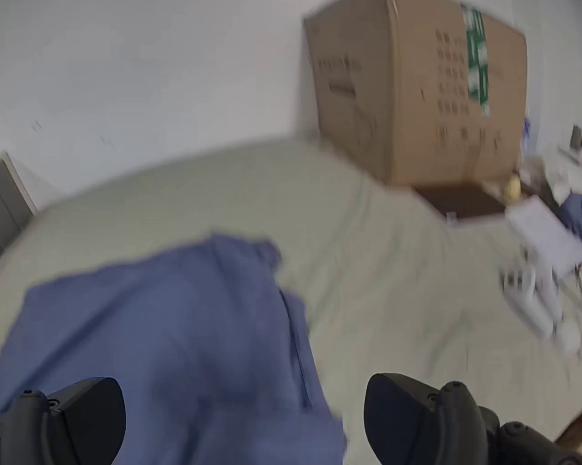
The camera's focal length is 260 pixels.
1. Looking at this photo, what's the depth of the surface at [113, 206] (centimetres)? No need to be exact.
75 centimetres.
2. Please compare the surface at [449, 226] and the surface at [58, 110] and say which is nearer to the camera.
The surface at [449, 226].
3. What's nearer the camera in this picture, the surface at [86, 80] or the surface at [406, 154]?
The surface at [406, 154].
